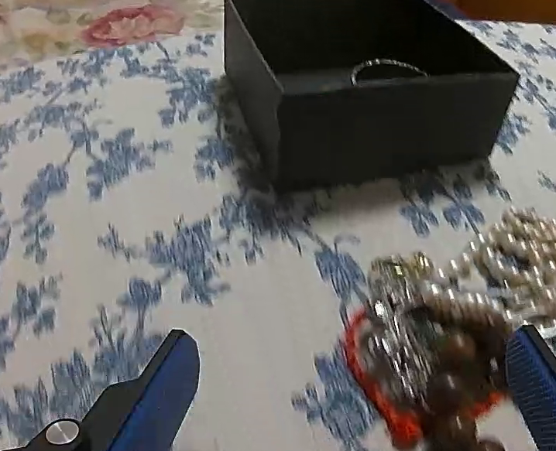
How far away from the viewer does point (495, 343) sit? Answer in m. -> 0.150
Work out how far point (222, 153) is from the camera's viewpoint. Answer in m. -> 0.248
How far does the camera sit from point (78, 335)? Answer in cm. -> 17.1
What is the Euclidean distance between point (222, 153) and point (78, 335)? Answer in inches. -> 4.8
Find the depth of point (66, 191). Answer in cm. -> 22.6
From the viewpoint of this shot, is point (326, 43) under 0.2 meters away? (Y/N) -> N
